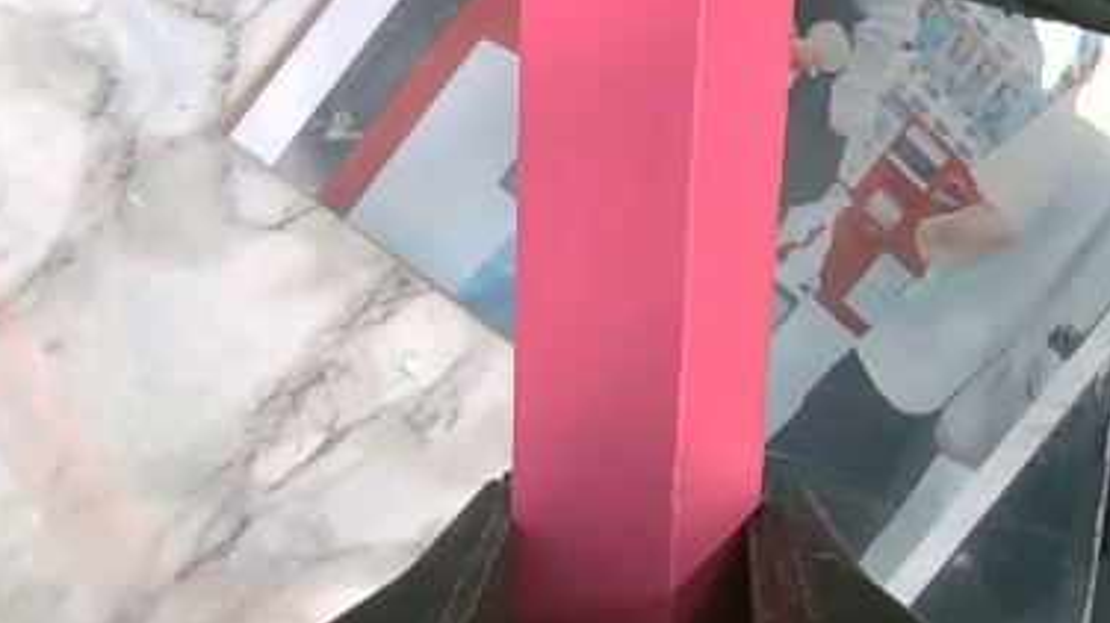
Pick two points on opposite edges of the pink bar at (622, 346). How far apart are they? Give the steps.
Physical size ≈ 2.6 cm
Opposite edges: (518, 344), (766, 351)
Size in the image = sqrt((766 - 518)^2 + (351 - 344)^2) = 248 px
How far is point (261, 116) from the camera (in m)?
0.334
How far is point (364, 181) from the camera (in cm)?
34.9
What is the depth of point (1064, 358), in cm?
45.0
